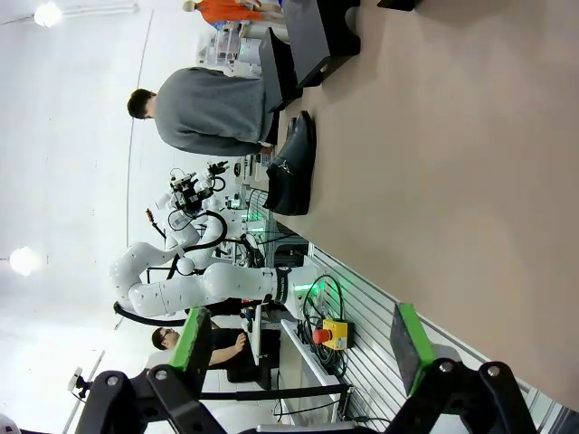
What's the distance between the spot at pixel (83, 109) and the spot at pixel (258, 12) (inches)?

123 in.

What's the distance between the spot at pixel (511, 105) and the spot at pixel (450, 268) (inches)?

7 in.

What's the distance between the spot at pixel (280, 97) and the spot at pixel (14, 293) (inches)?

225 in.

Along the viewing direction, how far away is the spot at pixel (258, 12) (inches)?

136 in.

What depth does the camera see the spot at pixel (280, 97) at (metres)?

0.93 m.

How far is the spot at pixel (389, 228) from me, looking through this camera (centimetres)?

46 cm.

